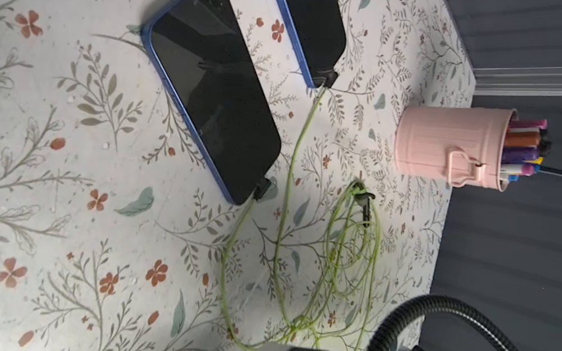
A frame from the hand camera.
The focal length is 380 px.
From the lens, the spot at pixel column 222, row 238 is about 29.3 centimeters away.
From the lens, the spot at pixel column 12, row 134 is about 15.8 centimeters away.
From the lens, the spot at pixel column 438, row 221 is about 75.9 centimeters away.
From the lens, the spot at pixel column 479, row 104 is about 87.6 centimeters away.
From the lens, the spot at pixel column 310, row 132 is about 37.2 centimeters away.
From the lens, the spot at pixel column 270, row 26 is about 30.4 centimeters away.
